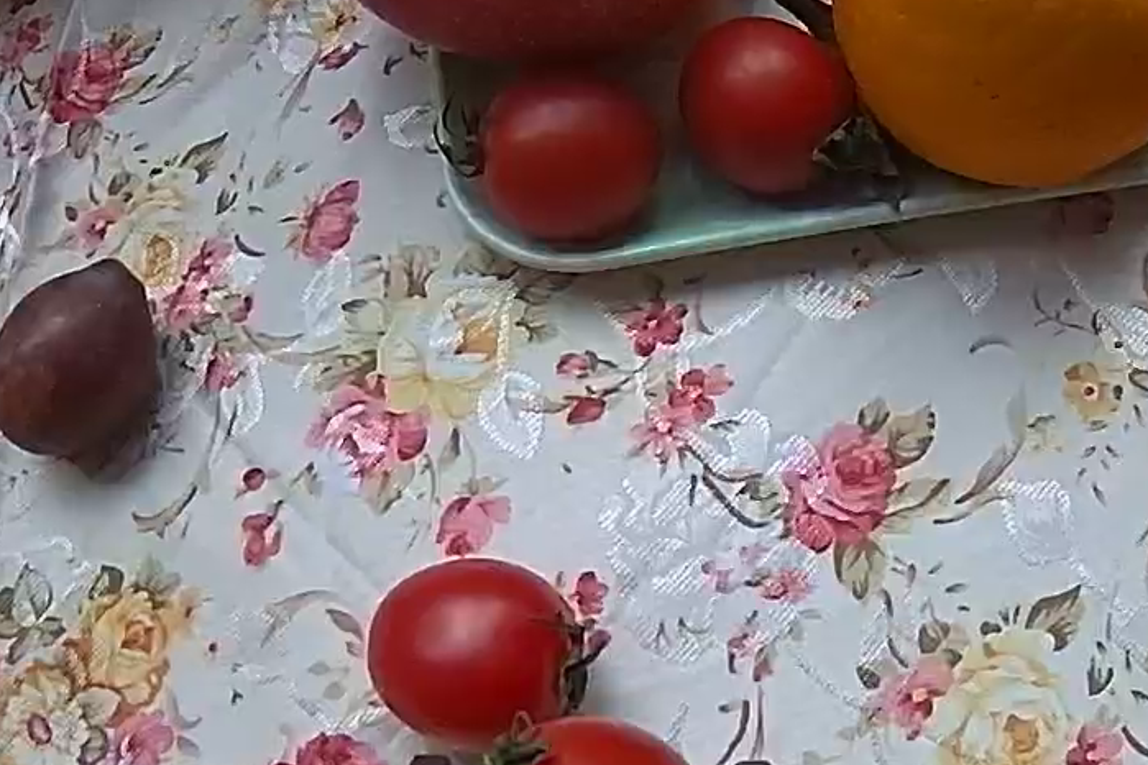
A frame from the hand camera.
Which would be less likely to stick out past the edges of a small coaster if placed on it, the mandarin @ <1024, 2> or the tomato @ <767, 92>?
Answer:
the tomato
Suppose the robot is aiming for the tomato @ <767, 92> but is positioned above the mandarin @ <1024, 2> by mistake. To fix this, should it move left or right?
Answer:
left
Which would need a bigger patch of clear table to be put down, the mandarin @ <1024, 2> or the tomato @ <767, 92>?
Answer:
the mandarin
To find the tomato @ <767, 92> in the image after spotting the mandarin @ <1024, 2>, should I look right or left?
Answer:
left
